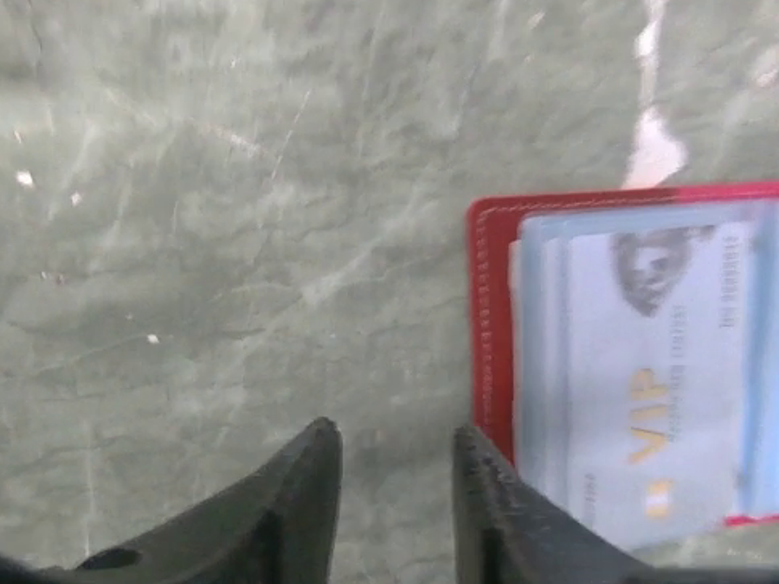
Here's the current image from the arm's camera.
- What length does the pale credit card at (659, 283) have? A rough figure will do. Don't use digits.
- nine centimetres
